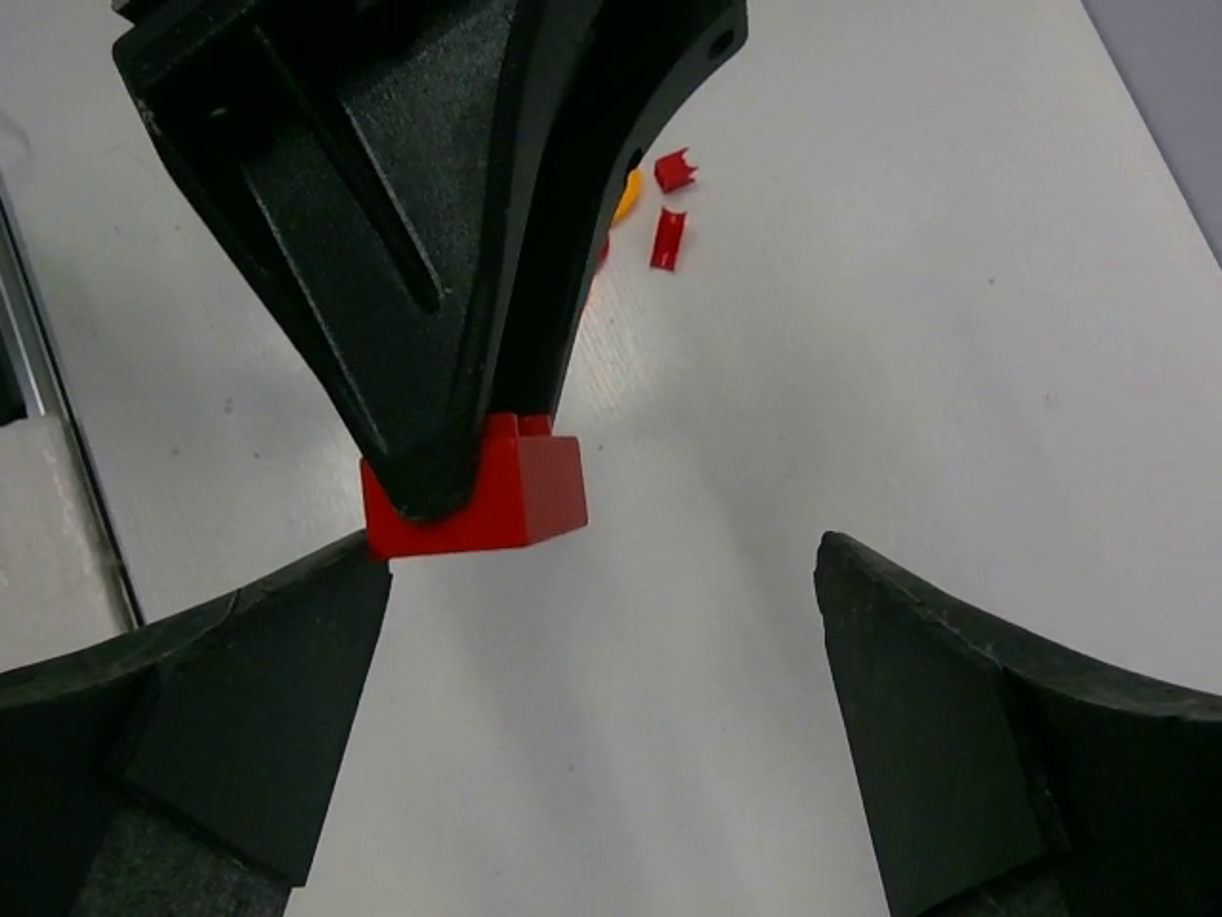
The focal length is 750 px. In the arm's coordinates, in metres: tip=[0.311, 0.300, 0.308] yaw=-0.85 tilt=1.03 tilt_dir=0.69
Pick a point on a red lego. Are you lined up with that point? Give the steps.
Red lego: at (527, 501)
Spot straight below the gripper: (601, 564)
Offset right in the image ≈ -0.012 m
Offset up in the image ≈ 0.007 m
Image right, in the arm's axes = (cos(yaw), sin(yaw)) = (cos(-0.85), sin(-0.85)) = (0.660, -0.751)
Image up, in the arm's axes = (-sin(yaw), cos(yaw)) = (0.751, 0.660)
Move = offset right × image right + offset up × image up = -0.012 × (0.660, -0.751) + 0.007 × (0.751, 0.660) = (-0.003, 0.014) m
New position = tip + move = (0.311, 0.300) + (-0.003, 0.014) = (0.308, 0.314) m
Length of the move = √((-0.003)² + 0.014²) = 0.014 m
Lined up (within 0.02 m)? 0.014 < 0.02, so yes
